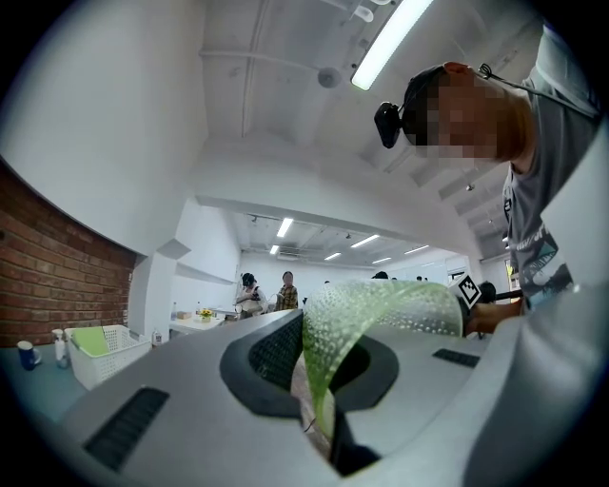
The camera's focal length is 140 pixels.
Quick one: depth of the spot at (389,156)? 211.7 cm
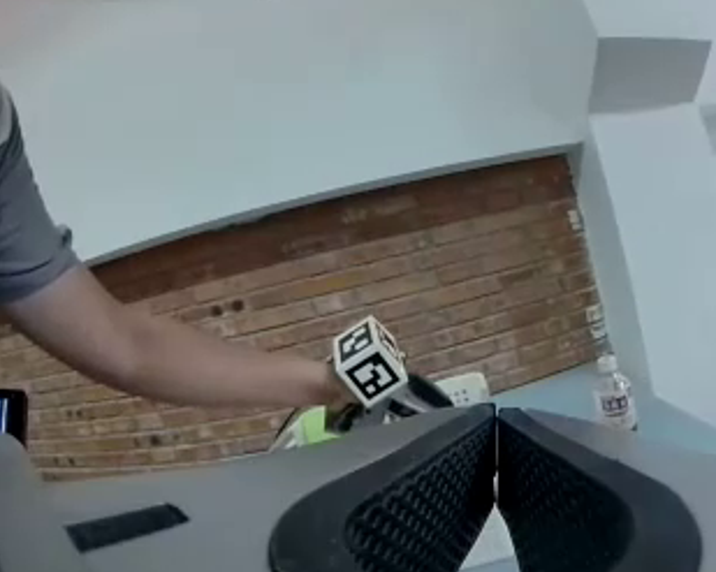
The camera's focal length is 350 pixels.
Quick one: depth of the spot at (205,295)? 111.5 cm
